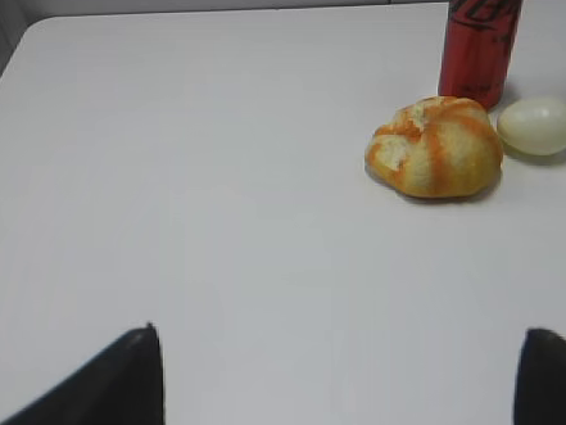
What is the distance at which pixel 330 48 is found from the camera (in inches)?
24.43

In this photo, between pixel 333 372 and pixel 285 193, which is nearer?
pixel 333 372

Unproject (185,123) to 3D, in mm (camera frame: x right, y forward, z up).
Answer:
(-83, 548, 76)

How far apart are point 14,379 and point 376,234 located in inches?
9.74

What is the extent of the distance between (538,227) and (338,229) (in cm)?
14.4

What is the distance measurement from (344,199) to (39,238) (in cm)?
22.2

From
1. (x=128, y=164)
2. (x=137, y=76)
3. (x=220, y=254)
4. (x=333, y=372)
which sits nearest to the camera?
(x=333, y=372)

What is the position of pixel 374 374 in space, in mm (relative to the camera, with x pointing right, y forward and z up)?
(54, 373, -96)

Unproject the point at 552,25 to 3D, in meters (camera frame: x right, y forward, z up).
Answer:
(0.276, 0.631, 0.192)

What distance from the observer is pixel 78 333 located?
1.339 feet

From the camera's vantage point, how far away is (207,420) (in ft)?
1.186

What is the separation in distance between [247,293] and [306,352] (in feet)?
0.196

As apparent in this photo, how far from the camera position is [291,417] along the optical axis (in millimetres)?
359

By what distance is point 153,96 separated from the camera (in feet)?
1.893

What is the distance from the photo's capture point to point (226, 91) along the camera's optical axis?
0.578 metres

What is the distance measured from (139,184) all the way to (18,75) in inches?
8.05

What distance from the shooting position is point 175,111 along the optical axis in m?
0.562

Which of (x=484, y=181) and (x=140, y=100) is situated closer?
(x=484, y=181)

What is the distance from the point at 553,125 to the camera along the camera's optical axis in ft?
1.527

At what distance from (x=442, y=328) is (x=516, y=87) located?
27.6 cm

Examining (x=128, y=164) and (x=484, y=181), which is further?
(x=128, y=164)

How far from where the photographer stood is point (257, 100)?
0.566 m

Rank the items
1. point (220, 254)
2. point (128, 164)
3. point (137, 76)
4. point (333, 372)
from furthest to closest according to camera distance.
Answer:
1. point (137, 76)
2. point (128, 164)
3. point (220, 254)
4. point (333, 372)
